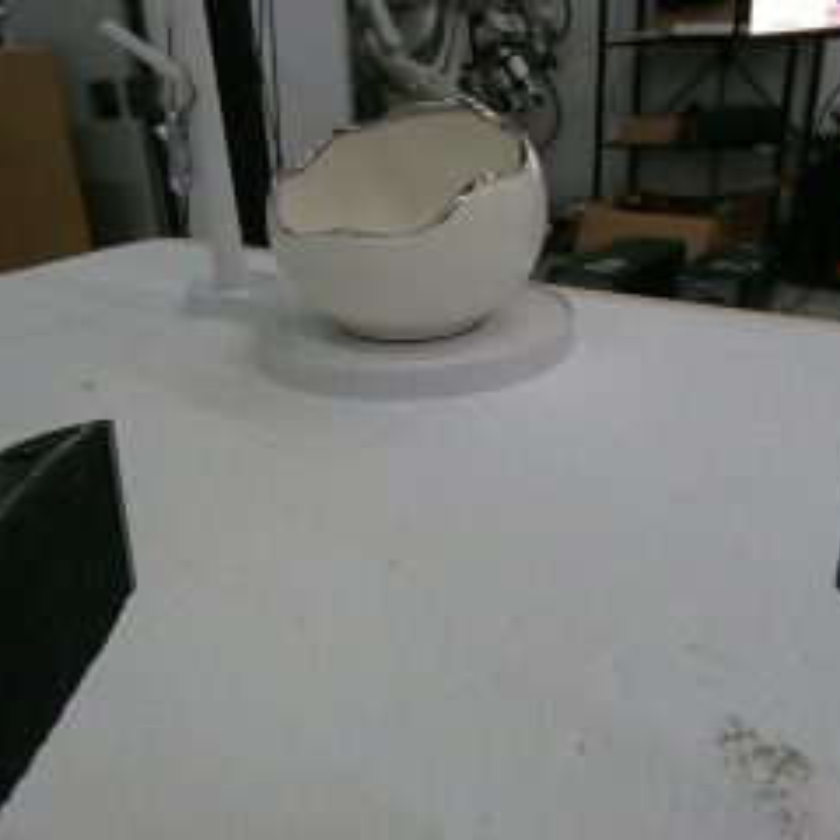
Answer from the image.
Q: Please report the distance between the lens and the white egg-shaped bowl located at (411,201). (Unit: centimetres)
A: 40.5
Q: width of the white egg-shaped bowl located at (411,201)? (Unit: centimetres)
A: 12.3
